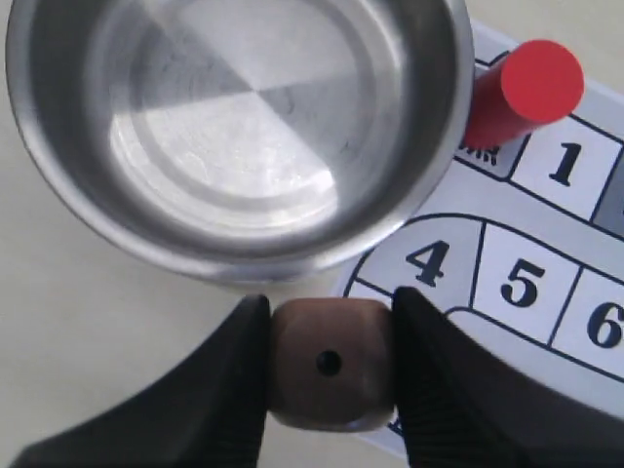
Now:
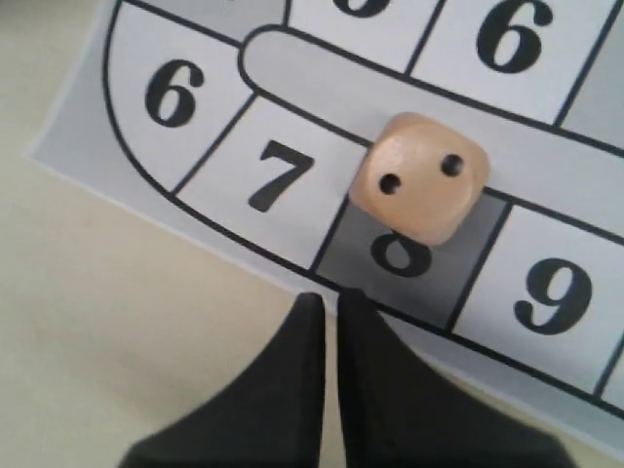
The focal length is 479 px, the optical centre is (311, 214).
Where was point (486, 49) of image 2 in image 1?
[592, 332]
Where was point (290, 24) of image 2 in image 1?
[473, 308]
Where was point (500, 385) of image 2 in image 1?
out of view
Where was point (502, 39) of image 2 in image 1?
[601, 327]
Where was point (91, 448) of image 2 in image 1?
out of view
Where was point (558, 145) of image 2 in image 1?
out of view
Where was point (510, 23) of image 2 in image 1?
[605, 318]
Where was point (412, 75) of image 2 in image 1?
[552, 345]
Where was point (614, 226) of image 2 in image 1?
out of view
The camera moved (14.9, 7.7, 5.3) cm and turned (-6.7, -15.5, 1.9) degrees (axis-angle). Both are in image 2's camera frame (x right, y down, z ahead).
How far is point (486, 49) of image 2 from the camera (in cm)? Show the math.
In image 1: (592, 332)
Lens distortion: small
Corrected for the turn = (592, 332) rotated by (6.7, 15.5, -1.9) degrees = (799, 281)
Parallax in x = 799 − 486 = 313 px
Pixels from centre = 799 − 311 = 488 px
Depth = (focal length × move right − pixels from centre × move ahead) ÷ parallax = (479 × 14.9 − 488 × 5.3) ÷ 313 = (7137.1 − 2586.4) ÷ 313 = 4550.7 ÷ 313 = 14.5 cm
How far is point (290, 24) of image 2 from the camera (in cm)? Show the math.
In image 1: (473, 308)
Lens distortion: small
Corrected for the turn = (473, 308) rotated by (6.7, 15.5, -1.9) degrees = (635, 251)
Parallax in x = 635 − 290 = 345 px
Pixels from centre = 635 − 311 = 324 px
Depth = (focal length × move right − pixels from centre × move ahead) ÷ parallax = (479 × 14.9 − 324 × 5.3) ÷ 345 = (7137.1 − 1717.2) ÷ 345 = 5419.9 ÷ 345 = 15.7 cm
